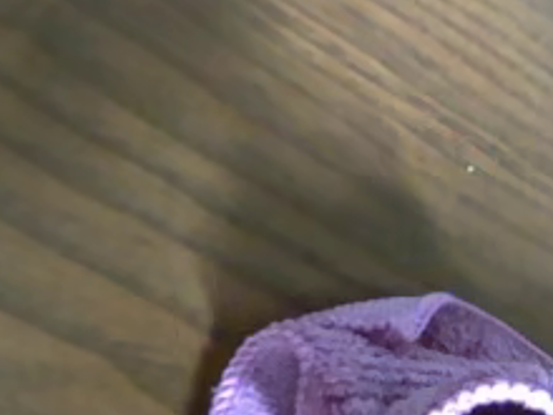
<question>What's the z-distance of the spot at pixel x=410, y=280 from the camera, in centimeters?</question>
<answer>Roughly 22 centimeters.</answer>
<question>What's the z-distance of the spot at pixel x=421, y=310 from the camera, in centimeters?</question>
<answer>Roughly 19 centimeters.</answer>
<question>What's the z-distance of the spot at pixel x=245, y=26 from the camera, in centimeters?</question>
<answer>Roughly 18 centimeters.</answer>
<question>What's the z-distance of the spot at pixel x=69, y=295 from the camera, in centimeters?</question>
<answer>Roughly 16 centimeters.</answer>
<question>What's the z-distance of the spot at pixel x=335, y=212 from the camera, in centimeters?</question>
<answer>Roughly 20 centimeters.</answer>
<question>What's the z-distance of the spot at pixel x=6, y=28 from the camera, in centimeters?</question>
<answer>Roughly 15 centimeters.</answer>
